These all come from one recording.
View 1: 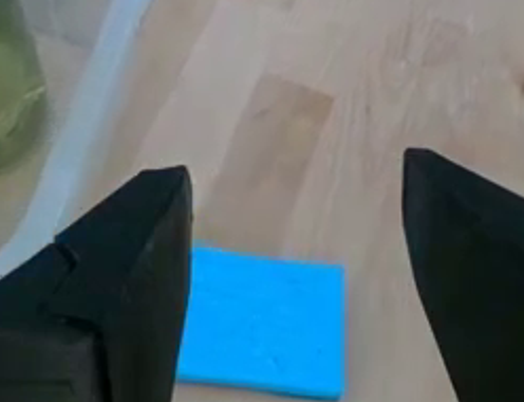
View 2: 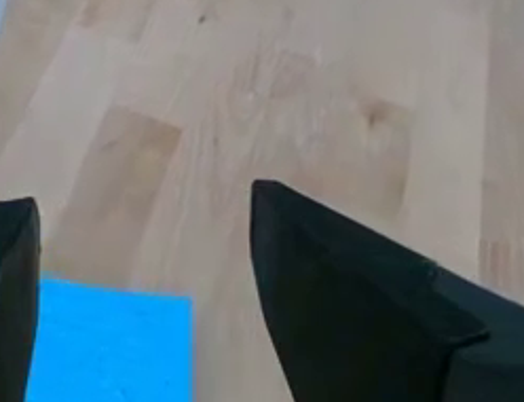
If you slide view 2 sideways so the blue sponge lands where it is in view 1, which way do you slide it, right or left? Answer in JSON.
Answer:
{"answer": "right"}
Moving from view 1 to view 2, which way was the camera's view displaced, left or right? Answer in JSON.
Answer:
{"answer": "right"}
